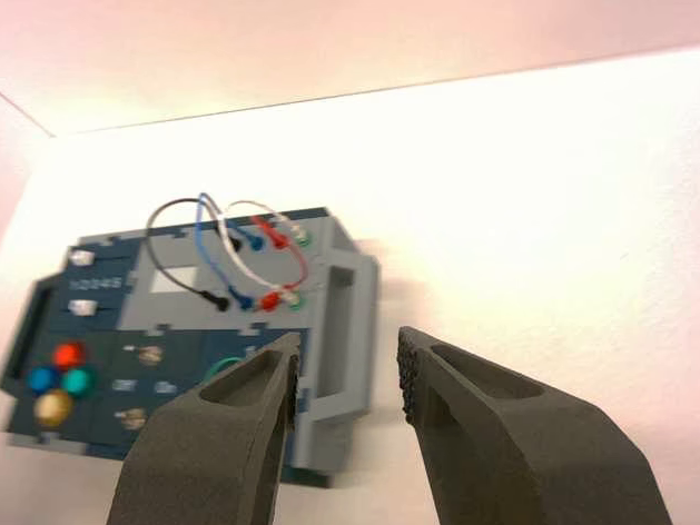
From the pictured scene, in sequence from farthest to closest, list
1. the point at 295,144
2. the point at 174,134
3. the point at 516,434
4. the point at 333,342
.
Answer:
the point at 174,134
the point at 295,144
the point at 333,342
the point at 516,434

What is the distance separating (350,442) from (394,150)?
29.2cm

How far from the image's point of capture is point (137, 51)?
54.9 centimetres

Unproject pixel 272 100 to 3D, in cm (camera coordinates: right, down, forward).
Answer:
(-9.8, -20.1, 58.4)

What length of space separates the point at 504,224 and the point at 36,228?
645mm

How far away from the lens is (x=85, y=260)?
0.479m

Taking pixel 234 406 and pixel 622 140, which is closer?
pixel 234 406

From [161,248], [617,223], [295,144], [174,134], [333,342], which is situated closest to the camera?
[333,342]

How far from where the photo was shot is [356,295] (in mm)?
358

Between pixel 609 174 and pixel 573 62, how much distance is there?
131mm

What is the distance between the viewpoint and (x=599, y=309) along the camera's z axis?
37.8cm

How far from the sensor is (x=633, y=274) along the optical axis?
1.249ft

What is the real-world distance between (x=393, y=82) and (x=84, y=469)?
0.531 m

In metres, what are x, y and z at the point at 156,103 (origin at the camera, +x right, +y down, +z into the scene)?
(-0.266, -0.218, 0.631)

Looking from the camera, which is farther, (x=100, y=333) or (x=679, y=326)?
(x=100, y=333)

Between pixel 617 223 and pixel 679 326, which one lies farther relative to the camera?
pixel 617 223

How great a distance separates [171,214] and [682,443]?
51.0cm

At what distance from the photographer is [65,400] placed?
409mm

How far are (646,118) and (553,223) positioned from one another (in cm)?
12.5

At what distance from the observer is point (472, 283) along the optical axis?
1.373 feet

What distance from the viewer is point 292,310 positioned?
372 millimetres

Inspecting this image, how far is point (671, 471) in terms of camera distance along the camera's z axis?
1.051 ft

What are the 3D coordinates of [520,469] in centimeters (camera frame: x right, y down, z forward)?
(2.6, 3.2, 7.4)
